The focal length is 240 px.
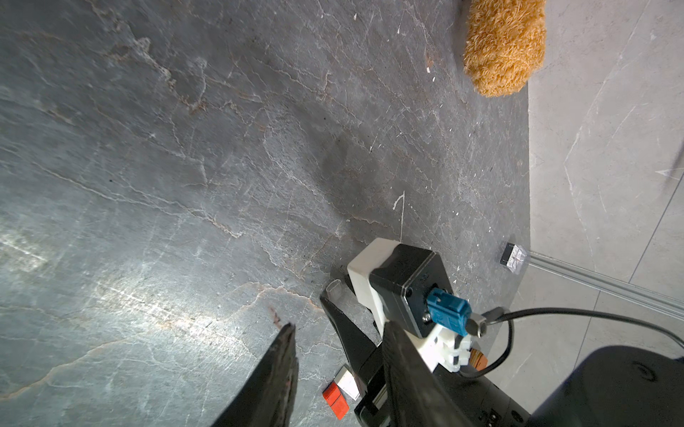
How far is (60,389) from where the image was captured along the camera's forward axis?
0.413 ft

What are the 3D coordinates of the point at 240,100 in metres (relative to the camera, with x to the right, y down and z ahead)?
(-0.063, -0.061, 0.150)

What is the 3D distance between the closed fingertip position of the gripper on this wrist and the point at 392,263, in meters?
0.046

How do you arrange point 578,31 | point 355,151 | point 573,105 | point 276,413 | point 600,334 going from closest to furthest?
1. point 276,413
2. point 355,151
3. point 578,31
4. point 573,105
5. point 600,334

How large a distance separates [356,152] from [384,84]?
0.214ft

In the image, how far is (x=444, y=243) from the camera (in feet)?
1.236

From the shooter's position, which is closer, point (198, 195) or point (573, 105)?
point (198, 195)

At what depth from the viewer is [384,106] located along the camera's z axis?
0.751 feet

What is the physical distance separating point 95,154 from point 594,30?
628 mm

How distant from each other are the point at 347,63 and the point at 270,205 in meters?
0.123

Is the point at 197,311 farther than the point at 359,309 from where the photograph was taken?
No

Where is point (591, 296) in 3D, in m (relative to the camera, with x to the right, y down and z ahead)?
(0.794, 0.275, 0.756)

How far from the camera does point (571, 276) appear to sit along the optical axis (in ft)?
2.620

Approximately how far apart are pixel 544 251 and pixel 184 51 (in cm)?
109.1

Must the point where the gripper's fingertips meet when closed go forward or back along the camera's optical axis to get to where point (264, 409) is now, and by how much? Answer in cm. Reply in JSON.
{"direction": "back", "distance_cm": 2.9}

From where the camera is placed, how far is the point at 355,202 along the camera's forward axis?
0.233 metres

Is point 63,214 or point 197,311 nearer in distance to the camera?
point 63,214

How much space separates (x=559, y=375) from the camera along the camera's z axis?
0.695m

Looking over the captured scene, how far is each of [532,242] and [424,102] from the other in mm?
849

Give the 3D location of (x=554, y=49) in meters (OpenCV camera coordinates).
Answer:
(0.376, -0.255, 0.420)

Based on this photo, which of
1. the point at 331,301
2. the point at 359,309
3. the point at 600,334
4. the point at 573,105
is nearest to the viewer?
the point at 331,301

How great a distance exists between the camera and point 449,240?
38.6cm

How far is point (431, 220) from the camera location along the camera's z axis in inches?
13.17

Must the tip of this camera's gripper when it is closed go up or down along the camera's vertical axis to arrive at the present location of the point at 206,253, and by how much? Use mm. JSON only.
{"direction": "up", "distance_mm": 20}

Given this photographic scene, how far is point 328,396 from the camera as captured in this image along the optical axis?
26.2cm

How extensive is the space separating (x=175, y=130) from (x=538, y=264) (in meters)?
1.113

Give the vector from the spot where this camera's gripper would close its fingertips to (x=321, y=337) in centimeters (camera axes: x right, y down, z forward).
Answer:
(-2.0, 7.7, 14.8)
